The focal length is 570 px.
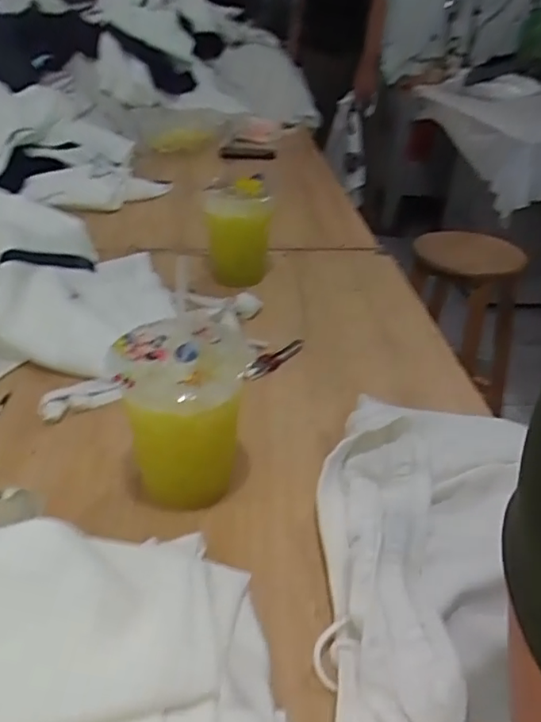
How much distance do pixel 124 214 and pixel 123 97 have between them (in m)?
0.529

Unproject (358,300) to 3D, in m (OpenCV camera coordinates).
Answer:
(0.134, -0.092, 0.864)

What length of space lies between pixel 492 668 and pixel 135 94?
60.22 inches

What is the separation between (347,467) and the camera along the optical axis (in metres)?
0.537

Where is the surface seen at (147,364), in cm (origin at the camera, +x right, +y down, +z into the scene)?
(-9.8, 0.3, 45.1)

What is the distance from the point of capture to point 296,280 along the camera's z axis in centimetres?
89.8

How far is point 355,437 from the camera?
20.45 inches

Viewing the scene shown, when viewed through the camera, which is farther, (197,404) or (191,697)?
(197,404)

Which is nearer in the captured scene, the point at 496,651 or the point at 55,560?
the point at 55,560

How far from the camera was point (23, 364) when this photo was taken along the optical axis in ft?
2.234

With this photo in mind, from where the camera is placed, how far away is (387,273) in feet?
3.041

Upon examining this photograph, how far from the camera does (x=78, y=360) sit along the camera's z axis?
2.236 ft

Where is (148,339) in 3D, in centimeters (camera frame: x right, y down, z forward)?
(-10.4, -1.9, 48.4)

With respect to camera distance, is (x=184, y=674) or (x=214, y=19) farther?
(x=214, y=19)

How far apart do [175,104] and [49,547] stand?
143.2cm

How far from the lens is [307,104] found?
1.980 meters

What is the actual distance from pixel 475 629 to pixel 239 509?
8.37 inches

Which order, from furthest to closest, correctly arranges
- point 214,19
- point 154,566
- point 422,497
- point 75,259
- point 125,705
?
point 214,19, point 75,259, point 422,497, point 154,566, point 125,705

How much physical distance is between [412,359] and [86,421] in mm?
436

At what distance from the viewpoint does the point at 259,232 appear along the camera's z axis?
0.839 metres

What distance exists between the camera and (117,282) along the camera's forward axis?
819mm

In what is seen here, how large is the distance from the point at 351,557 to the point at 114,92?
4.722 ft

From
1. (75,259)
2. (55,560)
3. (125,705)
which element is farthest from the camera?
(75,259)
